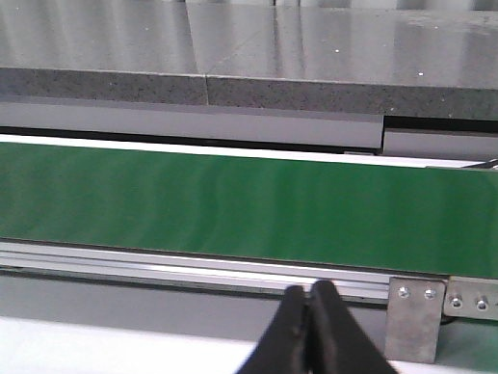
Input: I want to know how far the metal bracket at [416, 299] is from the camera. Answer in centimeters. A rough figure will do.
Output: approx. 30 cm
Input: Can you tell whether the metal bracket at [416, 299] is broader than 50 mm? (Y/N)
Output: N
